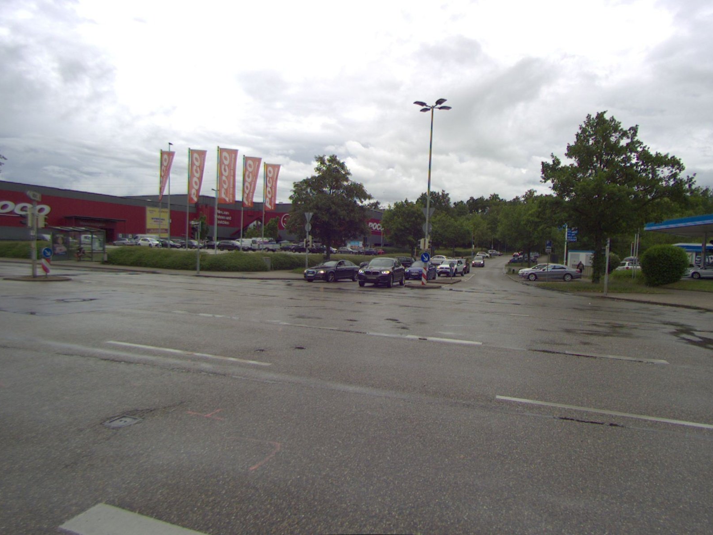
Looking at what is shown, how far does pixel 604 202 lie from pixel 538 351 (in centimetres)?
2266

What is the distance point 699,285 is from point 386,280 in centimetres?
1969

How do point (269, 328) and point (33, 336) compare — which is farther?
point (269, 328)

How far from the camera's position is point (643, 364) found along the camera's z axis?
638cm

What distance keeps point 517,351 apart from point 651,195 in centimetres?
2529

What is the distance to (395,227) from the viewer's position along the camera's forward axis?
186 feet

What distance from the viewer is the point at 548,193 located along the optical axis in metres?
27.9

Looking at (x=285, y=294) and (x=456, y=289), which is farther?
(x=456, y=289)

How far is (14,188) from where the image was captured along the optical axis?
80930 mm

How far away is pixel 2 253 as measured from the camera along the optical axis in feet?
130

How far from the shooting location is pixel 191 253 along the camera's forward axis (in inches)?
1317

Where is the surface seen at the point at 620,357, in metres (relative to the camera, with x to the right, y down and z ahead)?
(4.23, 1.38, 6.87)

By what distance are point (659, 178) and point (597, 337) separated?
23.1 meters

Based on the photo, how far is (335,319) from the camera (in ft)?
31.5

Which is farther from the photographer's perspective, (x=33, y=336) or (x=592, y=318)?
(x=592, y=318)

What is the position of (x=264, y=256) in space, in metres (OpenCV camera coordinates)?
(-7.55, -0.89, 36.45)

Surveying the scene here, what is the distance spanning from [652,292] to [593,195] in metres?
9.02

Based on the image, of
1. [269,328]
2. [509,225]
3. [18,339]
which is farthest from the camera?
[509,225]

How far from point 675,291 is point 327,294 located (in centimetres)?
1928

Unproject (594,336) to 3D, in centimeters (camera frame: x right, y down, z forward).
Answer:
(474, 133, 858)

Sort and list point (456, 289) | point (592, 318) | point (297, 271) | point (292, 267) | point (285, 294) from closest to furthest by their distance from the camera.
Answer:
point (592, 318) < point (285, 294) < point (456, 289) < point (297, 271) < point (292, 267)

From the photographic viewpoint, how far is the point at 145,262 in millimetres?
33970

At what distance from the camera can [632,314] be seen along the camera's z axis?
42.2 ft
